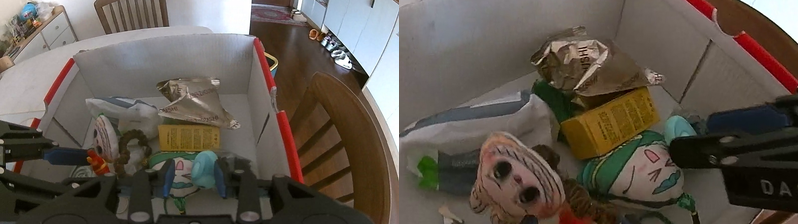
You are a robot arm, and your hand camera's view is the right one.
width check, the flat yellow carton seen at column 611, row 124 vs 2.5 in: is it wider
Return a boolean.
false
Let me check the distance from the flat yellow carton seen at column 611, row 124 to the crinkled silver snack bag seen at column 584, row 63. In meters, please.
0.045 m
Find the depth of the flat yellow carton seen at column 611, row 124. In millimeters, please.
230 mm
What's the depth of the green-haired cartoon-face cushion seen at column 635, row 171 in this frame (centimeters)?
21.0 cm
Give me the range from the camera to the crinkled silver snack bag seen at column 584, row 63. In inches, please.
8.9 in
